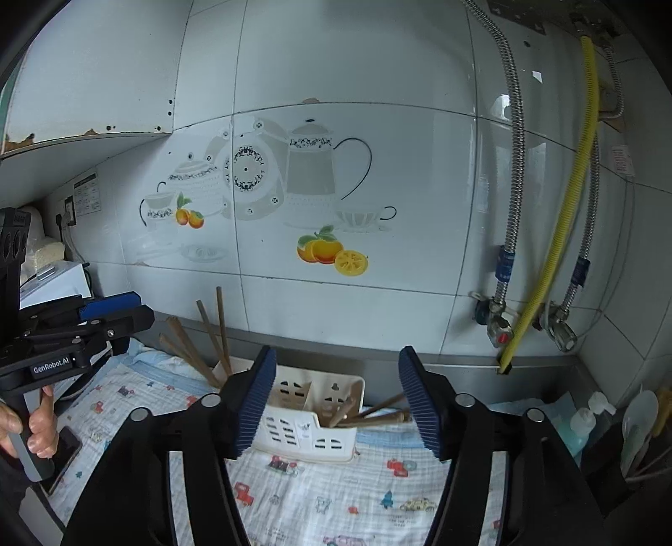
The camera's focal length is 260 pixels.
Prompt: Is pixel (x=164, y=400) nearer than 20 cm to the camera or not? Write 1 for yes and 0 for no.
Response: 0

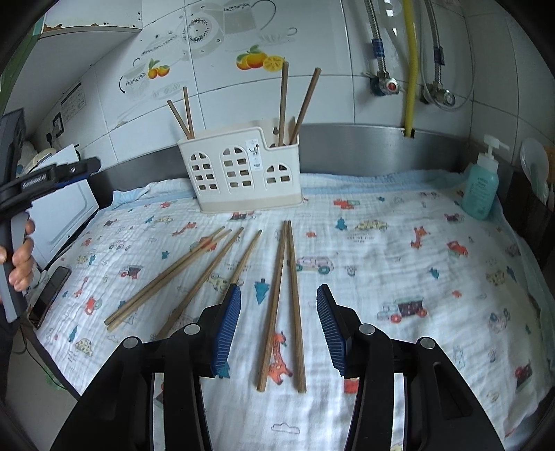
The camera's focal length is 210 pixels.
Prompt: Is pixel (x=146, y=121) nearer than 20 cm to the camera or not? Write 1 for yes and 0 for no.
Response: 0

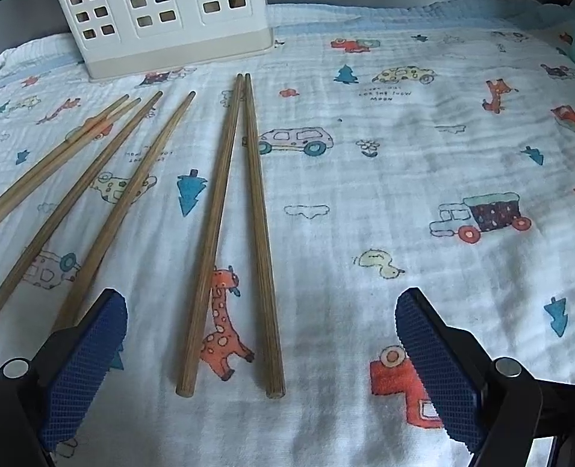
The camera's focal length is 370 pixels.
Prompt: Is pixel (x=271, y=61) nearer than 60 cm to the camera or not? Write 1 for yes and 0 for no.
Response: 1

